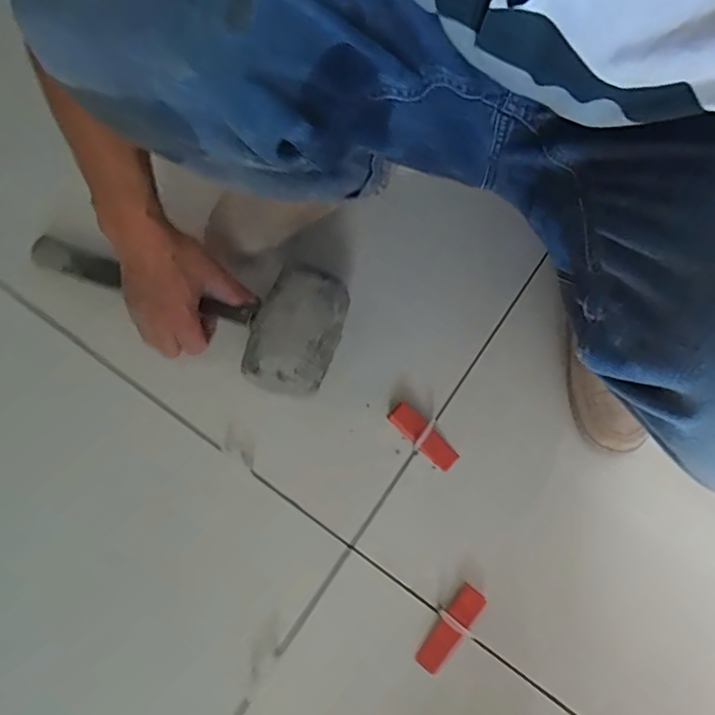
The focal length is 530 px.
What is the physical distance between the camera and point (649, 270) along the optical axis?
0.716ft

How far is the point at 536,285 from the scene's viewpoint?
0.548 metres

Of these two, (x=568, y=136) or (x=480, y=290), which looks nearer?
(x=568, y=136)

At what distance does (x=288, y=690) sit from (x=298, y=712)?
0.074 ft

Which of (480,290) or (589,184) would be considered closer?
(589,184)

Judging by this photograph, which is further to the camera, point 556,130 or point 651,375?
point 556,130

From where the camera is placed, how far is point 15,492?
19.97 inches

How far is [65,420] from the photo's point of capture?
503 mm

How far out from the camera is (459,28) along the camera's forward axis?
24.8cm

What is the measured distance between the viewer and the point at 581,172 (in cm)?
28.9

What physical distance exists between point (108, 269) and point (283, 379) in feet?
0.904

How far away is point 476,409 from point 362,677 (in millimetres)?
256

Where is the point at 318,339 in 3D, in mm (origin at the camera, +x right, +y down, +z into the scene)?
(-33, -15, 454)

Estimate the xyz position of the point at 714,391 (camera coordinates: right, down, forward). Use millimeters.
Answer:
(120, 11, 180)

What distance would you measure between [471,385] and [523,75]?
1.045ft

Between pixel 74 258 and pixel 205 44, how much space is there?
40.6 centimetres

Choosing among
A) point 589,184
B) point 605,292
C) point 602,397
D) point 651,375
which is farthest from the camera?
point 602,397

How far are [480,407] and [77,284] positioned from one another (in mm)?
423

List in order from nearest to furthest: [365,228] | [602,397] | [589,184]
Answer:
[589,184] → [602,397] → [365,228]

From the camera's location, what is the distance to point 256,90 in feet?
0.729

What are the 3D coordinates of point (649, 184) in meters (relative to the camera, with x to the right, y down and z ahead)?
(0.133, -0.078, 0.242)

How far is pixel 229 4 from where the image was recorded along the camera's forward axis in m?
0.197

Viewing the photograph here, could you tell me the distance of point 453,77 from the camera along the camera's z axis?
1.034 ft
